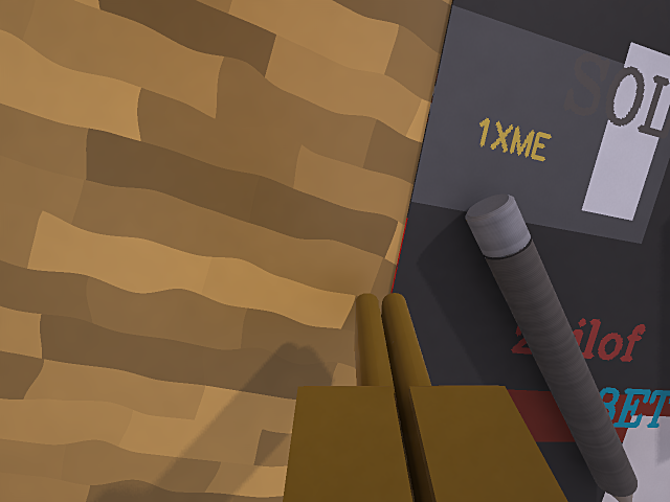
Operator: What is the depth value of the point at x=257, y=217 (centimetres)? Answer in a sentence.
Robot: From the viewpoint of this photo, the point at x=257, y=217 is 9.1 centimetres away.
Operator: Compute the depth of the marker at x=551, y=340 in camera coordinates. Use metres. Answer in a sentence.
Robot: The z-distance from the camera to the marker at x=551, y=340 is 0.102 metres.
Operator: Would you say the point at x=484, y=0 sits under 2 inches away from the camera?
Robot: no
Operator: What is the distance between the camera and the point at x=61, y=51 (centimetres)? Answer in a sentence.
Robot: Relative to the camera, the point at x=61, y=51 sits at a depth of 7.5 centimetres.
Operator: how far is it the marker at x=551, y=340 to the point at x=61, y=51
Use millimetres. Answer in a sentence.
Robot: The estimated distance from the point at x=61, y=51 to the marker at x=551, y=340 is 148 millimetres.
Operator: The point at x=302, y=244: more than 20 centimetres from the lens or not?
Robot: no
